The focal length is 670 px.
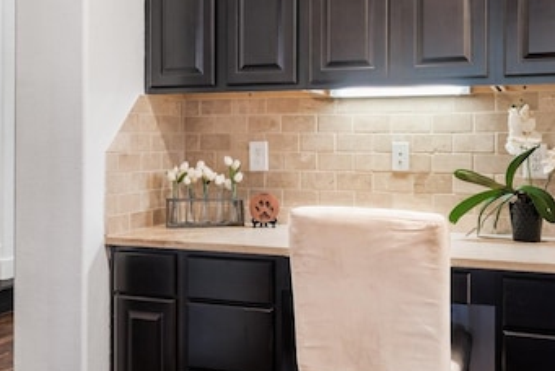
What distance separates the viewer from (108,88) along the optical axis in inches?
109

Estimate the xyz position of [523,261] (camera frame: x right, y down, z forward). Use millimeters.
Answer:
(805, 247, 2199)

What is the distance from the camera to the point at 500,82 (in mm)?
2449

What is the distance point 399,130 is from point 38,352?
1779 mm

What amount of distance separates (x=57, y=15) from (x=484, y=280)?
1903 mm

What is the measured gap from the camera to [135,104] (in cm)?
296

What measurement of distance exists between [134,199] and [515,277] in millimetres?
1612

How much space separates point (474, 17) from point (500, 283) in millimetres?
977

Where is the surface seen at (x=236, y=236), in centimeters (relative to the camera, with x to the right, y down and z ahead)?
(-17, 21, 276)

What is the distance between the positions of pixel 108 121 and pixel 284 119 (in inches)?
32.8

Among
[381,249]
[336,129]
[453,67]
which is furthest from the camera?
[336,129]

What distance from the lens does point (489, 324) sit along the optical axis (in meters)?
2.77

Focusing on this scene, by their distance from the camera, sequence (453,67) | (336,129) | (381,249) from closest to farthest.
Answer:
(381,249), (453,67), (336,129)

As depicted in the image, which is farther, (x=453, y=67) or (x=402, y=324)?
(x=453, y=67)

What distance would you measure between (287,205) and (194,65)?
783mm

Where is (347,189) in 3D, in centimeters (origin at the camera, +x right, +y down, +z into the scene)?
(32, 2, 306)

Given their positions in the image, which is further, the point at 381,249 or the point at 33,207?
the point at 33,207

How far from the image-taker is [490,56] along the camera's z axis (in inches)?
96.4

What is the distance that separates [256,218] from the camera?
9.95 ft

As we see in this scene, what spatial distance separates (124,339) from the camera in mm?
2786

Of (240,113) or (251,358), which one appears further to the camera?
(240,113)

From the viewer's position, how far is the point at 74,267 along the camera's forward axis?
2.67m

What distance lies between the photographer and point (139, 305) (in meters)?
2.76
